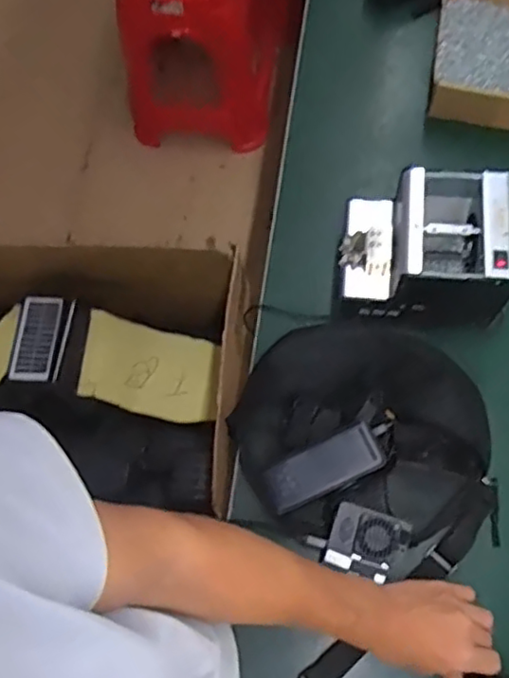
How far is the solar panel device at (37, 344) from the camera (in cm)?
101.7
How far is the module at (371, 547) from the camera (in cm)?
65.2
